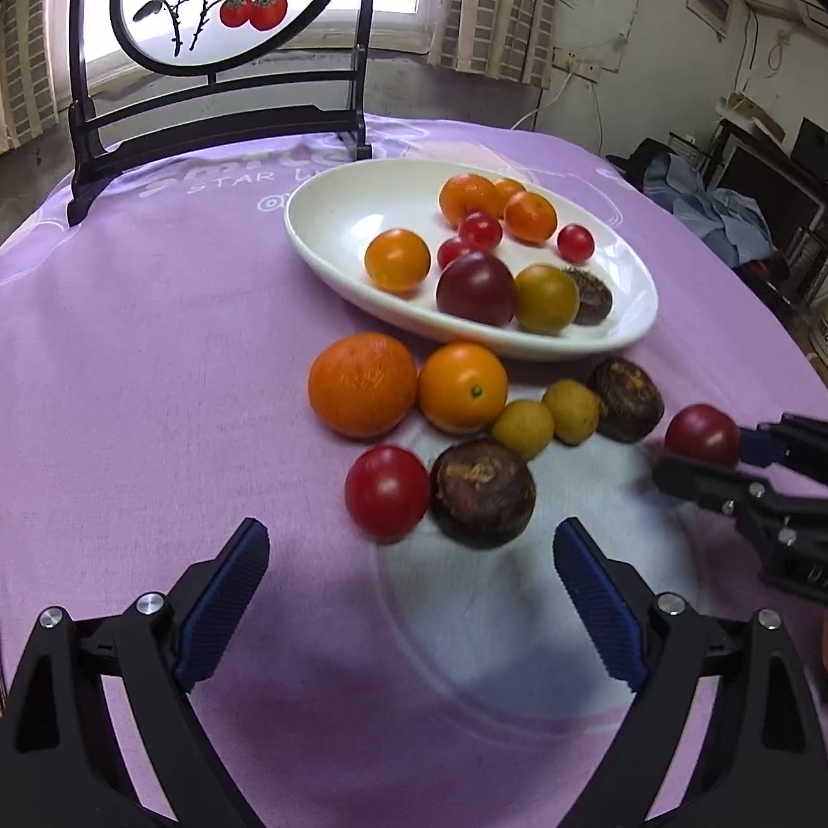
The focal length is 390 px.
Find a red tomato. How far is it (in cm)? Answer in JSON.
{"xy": [388, 488], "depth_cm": 12.5}
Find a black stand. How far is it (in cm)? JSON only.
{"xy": [212, 128], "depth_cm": 32.0}
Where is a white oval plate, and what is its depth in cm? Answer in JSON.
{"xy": [339, 211], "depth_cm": 25.6}
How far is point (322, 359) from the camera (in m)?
0.149
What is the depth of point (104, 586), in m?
0.107
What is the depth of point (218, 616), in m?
0.075
